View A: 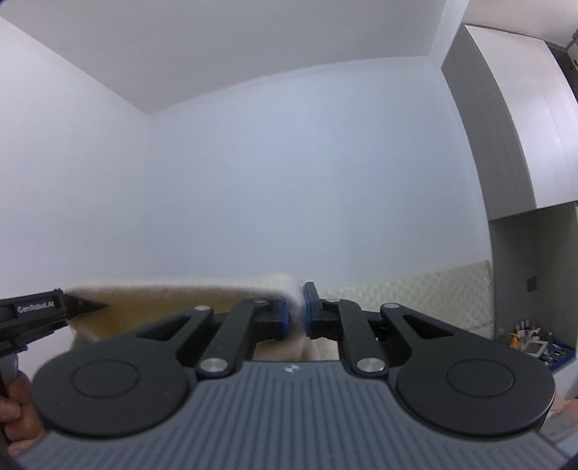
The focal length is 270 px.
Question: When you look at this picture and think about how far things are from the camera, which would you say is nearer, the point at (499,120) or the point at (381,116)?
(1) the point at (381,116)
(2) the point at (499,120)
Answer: 2

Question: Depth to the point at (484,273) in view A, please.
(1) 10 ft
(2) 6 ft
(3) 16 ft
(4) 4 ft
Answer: 4

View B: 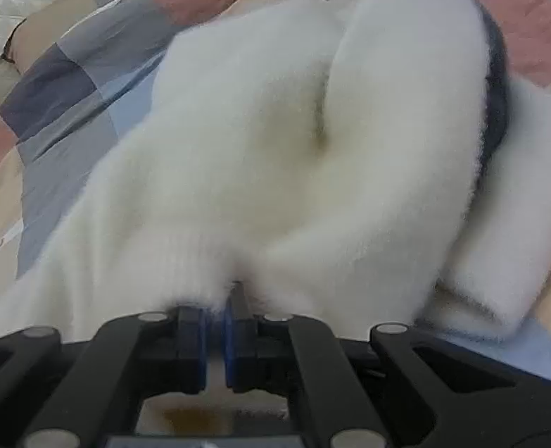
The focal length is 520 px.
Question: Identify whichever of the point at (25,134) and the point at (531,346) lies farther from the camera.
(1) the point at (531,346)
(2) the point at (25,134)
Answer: 2

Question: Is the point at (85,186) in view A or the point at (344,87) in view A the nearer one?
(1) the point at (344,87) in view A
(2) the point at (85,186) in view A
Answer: 2

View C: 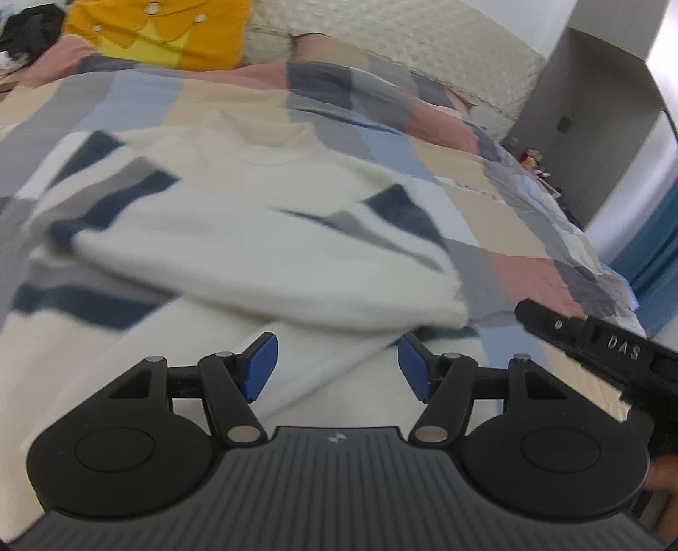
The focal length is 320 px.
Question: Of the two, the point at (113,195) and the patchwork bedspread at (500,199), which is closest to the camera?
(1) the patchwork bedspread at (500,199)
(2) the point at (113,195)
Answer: 2

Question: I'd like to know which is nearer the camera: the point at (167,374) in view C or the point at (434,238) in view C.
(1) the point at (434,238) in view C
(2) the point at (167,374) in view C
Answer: 2

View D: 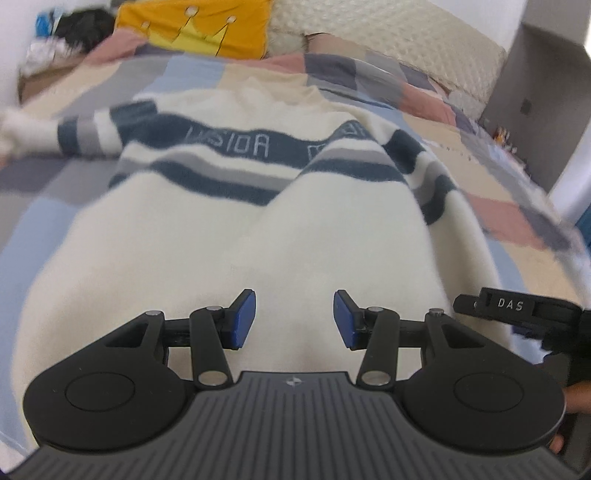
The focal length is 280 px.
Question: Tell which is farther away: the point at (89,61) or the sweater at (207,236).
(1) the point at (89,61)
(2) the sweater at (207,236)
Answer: 1

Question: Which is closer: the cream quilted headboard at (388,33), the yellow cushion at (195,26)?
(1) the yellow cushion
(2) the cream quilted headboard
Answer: 1

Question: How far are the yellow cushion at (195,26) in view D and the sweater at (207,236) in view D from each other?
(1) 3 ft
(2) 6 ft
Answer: 1

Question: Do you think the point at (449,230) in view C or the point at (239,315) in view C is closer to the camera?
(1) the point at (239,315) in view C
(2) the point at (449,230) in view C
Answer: 1

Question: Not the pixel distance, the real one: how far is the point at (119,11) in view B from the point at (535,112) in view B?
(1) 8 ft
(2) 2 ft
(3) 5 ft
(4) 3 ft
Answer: 2

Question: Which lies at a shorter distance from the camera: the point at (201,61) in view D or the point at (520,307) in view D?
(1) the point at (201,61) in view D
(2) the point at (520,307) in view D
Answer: 2

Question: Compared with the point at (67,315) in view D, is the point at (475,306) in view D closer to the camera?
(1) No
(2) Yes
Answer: 1

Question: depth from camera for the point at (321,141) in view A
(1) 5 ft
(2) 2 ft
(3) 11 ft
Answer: 1

